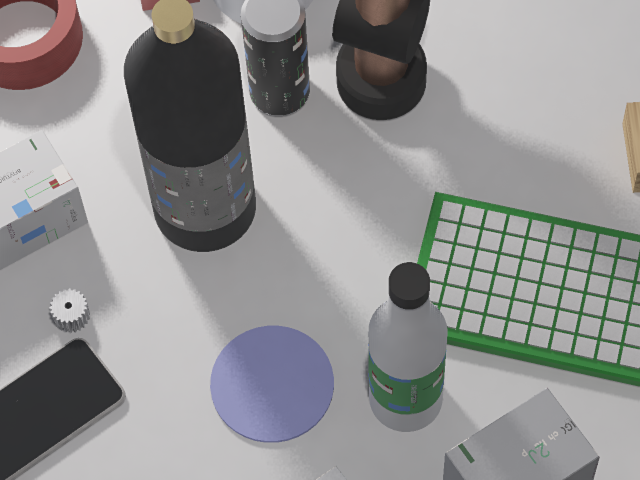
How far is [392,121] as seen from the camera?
183.7 cm

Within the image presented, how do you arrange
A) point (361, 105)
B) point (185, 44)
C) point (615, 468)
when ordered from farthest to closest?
point (361, 105) → point (615, 468) → point (185, 44)

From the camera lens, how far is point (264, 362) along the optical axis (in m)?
1.739

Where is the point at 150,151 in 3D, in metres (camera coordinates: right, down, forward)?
(-0.132, -0.069, 1.648)

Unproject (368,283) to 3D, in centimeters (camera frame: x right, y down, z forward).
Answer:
(4.1, 3.6, 177.2)

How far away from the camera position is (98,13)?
74.48 inches

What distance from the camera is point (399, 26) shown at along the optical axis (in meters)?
1.723

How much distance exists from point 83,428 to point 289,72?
0.342m

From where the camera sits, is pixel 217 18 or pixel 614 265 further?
pixel 217 18

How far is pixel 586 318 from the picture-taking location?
5.691 feet

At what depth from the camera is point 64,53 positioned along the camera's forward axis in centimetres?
184.4

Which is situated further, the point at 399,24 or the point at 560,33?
the point at 560,33

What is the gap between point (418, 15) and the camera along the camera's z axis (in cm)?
173.0

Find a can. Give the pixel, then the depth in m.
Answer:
(276,54), 1.743 m

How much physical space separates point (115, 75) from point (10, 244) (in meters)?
0.198

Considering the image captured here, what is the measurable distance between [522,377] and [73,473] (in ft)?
1.223

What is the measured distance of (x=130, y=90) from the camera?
1587 millimetres

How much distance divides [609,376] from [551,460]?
20.3cm
